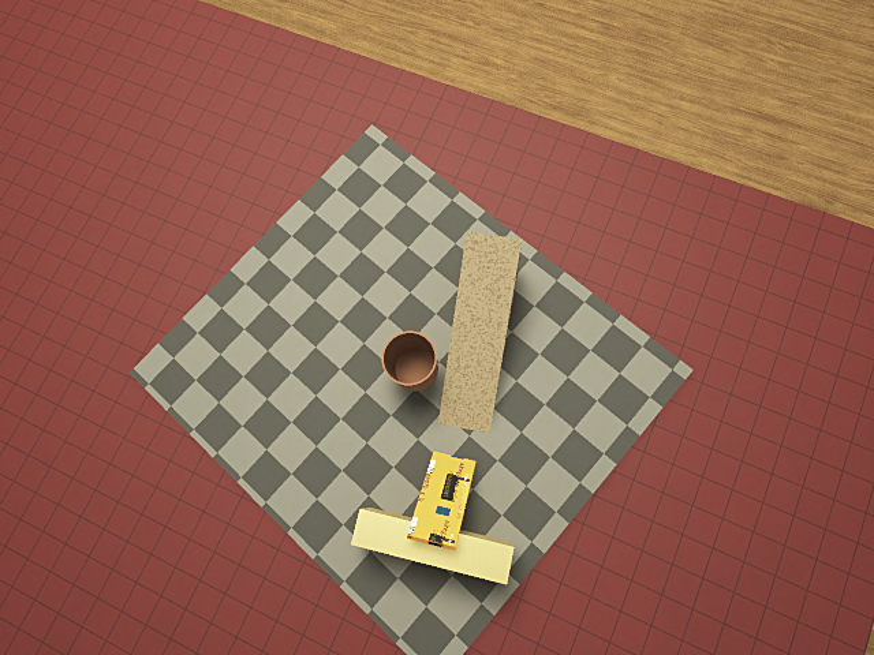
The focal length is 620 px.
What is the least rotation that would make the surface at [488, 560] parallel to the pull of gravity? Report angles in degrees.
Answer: 90
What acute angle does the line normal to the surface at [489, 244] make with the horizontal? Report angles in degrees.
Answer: 65
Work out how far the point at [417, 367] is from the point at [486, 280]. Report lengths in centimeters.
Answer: 12
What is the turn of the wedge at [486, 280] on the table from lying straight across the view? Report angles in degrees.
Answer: 79
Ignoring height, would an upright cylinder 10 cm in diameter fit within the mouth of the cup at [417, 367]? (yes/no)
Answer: no
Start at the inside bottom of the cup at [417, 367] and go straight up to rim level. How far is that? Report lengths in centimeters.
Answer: 5
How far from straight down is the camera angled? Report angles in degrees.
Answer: 16
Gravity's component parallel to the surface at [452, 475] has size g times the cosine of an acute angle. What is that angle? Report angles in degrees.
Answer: 51
